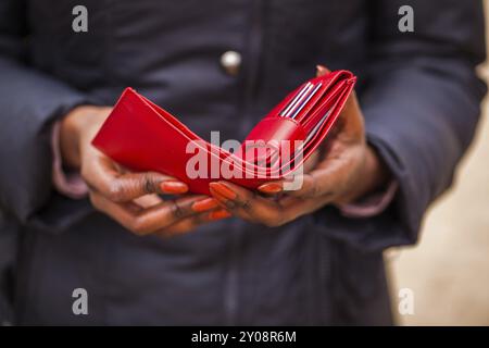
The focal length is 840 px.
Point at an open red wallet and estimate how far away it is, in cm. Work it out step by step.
Position in the image: (212, 162)
Edges: (99, 149), (334, 123)
Apparent span = sqrt((334 - 99)^2 + (149 - 123)^2) = 236 px
True span ≈ 17.0 cm
Depth = focal length * true span / apparent span = 840 * 17.0 / 236 = 60.5 cm
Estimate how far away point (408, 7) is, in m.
0.79
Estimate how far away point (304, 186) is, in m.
0.62
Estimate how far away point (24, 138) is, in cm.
71.0
